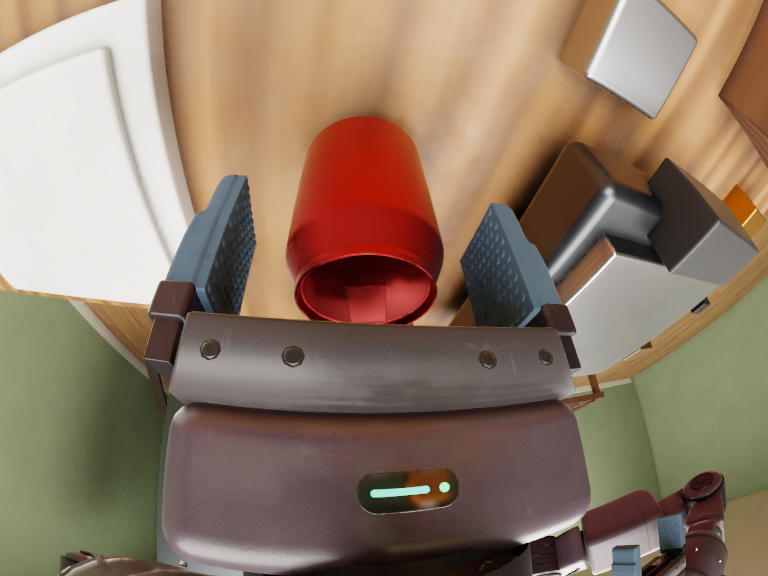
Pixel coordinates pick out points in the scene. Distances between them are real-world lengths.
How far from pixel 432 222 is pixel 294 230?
4.7 centimetres

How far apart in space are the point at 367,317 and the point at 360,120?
8.7cm

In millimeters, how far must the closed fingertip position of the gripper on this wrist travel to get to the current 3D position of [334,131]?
45

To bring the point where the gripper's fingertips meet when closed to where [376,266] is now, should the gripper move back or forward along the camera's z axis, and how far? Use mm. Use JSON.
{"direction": "back", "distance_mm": 28}

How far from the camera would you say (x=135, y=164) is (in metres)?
0.127

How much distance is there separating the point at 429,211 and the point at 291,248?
5.0 cm

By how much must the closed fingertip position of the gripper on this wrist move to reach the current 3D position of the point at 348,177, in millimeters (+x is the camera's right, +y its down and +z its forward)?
(-6, -10, -24)

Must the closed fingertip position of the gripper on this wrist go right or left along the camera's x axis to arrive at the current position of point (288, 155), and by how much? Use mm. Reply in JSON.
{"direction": "left", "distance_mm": 46}

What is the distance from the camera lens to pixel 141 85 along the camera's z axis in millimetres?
95

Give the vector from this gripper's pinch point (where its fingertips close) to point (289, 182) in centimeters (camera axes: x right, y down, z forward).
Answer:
(-4.9, -3.5, 4.7)

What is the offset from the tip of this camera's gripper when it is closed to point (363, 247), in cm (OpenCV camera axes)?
(0.1, 1.6, -3.7)

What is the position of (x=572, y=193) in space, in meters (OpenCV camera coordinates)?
(0.089, -0.045, 0.129)

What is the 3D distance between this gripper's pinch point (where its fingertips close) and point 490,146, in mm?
92

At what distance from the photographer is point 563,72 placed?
121 mm

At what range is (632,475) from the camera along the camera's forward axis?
10.545 ft

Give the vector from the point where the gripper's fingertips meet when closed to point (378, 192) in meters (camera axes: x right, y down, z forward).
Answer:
(0.005, -0.003, -0.029)

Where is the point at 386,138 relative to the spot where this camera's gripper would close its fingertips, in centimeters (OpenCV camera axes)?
(0.8, -3.5, -0.4)

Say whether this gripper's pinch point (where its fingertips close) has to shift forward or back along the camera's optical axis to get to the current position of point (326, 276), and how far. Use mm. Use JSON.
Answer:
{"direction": "back", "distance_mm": 26}

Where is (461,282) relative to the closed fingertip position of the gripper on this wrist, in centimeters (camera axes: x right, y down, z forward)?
(7.3, 2.3, 14.1)

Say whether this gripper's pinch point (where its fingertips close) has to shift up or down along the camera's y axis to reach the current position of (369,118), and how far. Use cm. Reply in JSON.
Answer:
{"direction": "up", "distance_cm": 5.0}
